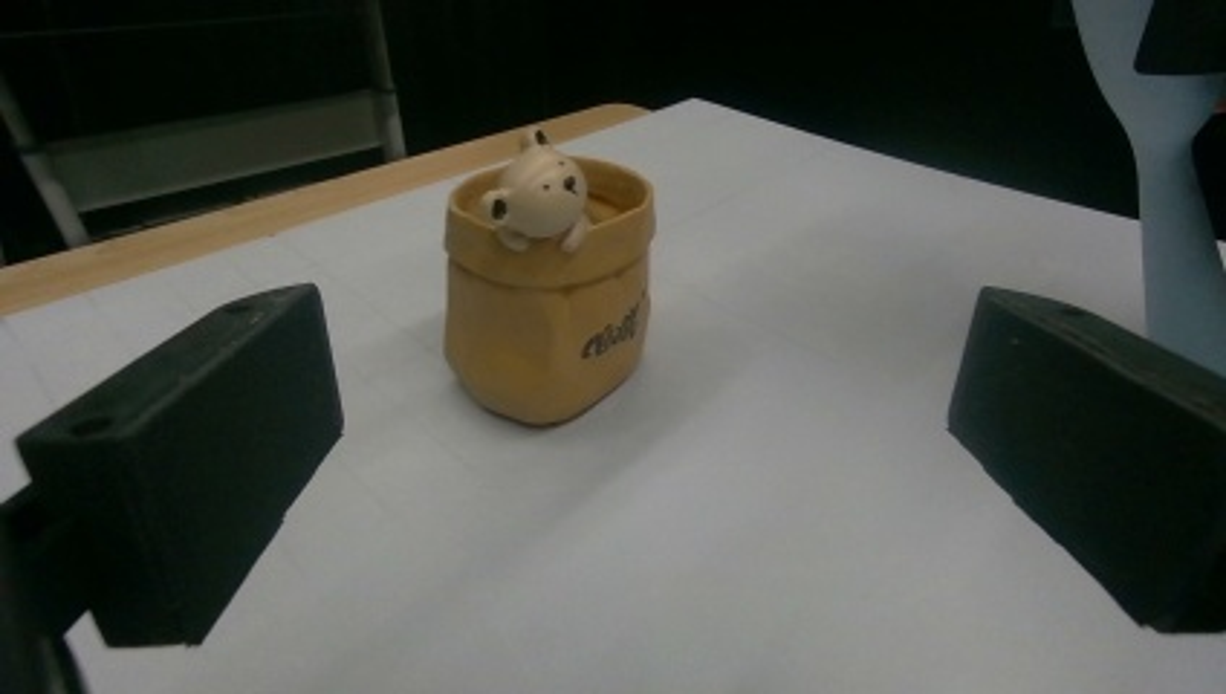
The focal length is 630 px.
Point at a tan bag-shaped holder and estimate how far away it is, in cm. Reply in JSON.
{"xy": [547, 305], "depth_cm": 20.8}
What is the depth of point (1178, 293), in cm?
22.4
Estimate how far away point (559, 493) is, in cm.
21.5
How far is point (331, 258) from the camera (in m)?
0.335
